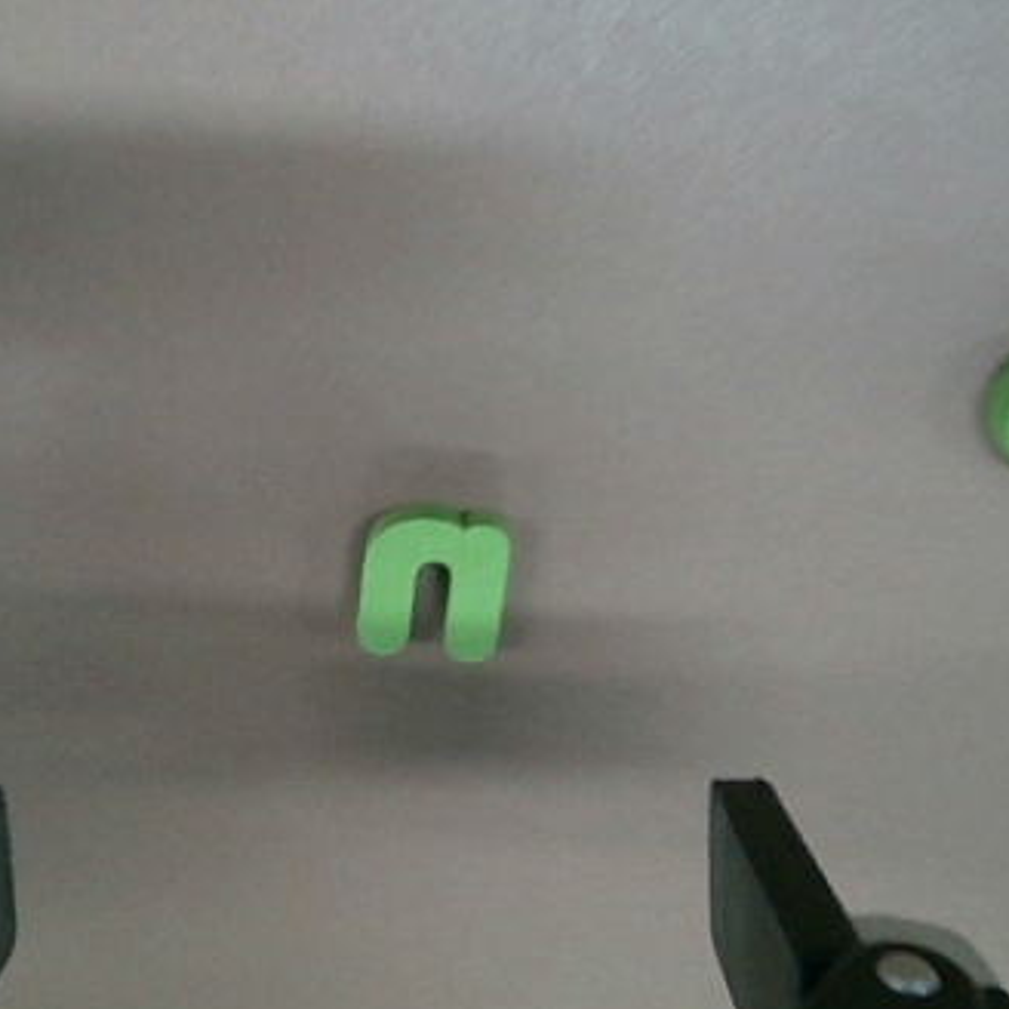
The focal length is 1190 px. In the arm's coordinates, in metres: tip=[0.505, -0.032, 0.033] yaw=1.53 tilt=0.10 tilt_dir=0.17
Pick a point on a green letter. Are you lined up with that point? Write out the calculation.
Green letter: at (386, 589)
Where the gripper would land: (368, 674)
Error right in the image: about 0.003 m
Error up in the image: about 0.019 m
Image right, in the arm's axes = (cos(yaw), sin(yaw)) = (cos(1.53), sin(1.53)) = (0.041, 0.999)
Image up, in the arm's axes = (-sin(yaw), cos(yaw)) = (-0.999, 0.041)
Move = error right * image right + error up * image up = 0.003 * (0.041, 0.999) + 0.019 * (-0.999, 0.041) = (-0.019, 0.004) m
Goal = tip + move = (0.505, -0.032) + (-0.019, 0.004) = (0.486, -0.028) m
Length of the move = sqrt((-0.019)^2 + 0.004^2) = 0.019 m
Lined up (within 0.02 m)? 0.019 < 0.02, so yes
